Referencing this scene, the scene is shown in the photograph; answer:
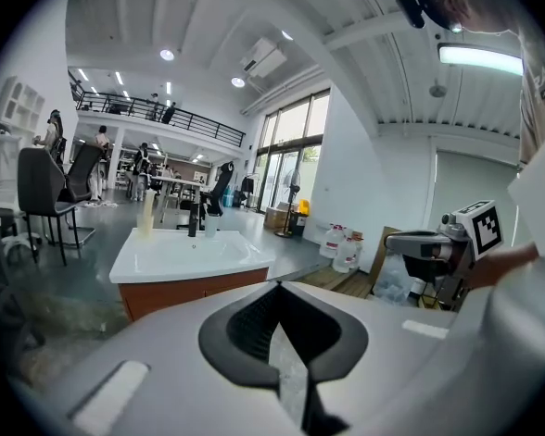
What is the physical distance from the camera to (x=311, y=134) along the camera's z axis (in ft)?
11.945

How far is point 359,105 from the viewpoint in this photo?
1.462 metres

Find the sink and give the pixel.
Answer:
(188,255)

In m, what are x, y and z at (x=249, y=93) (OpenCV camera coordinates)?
(-1.042, -5.488, 4.903)

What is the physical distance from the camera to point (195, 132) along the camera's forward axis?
4.638m

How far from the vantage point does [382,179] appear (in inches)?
81.95

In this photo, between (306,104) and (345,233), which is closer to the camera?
(345,233)

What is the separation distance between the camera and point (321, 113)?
3.419 metres

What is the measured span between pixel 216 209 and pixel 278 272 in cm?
113.9

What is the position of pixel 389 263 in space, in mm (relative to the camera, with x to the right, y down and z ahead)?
(1603, 629, 1524)

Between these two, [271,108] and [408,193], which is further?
[271,108]

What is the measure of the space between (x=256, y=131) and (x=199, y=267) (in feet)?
20.563

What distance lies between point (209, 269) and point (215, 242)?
11.25 inches

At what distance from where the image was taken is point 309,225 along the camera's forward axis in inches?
121.34

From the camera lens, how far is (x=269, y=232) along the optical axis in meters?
2.973

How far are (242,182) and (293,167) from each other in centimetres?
223.7

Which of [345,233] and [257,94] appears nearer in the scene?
[345,233]

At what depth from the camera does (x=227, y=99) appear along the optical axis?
492.1 centimetres
